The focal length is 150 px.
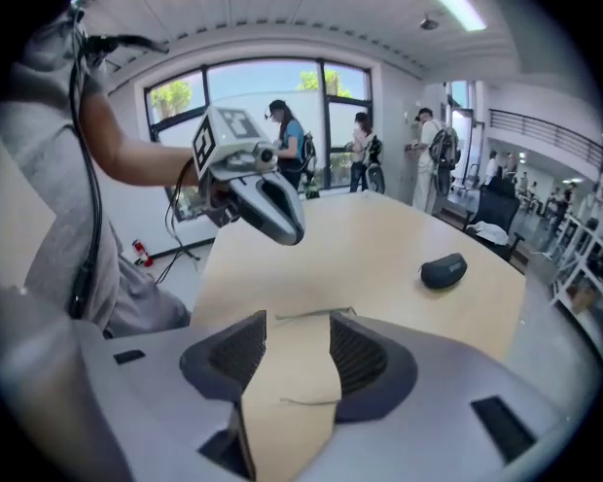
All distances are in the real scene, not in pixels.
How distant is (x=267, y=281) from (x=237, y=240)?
0.260m

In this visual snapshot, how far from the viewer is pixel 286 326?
263mm

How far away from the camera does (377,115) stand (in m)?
1.872

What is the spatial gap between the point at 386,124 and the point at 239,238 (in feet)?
9.016

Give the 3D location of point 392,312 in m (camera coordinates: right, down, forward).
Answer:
(0.185, 0.145, 0.257)

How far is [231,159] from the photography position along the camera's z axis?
0.158m

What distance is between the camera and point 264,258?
1.455ft

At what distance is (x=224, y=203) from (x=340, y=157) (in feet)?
8.678

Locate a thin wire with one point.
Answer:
(308, 316)

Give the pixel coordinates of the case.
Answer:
(443, 270)

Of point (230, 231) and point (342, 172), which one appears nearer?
point (230, 231)

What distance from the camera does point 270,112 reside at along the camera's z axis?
1.143m

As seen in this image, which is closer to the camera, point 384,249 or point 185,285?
point 384,249

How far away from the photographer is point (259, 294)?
12.96 inches

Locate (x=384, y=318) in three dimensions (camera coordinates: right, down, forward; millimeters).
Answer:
(164, 152, 250)

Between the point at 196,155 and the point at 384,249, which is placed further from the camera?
the point at 384,249

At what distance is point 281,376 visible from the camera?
0.186m

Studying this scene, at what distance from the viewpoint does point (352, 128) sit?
6.816 feet

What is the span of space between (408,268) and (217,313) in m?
0.491
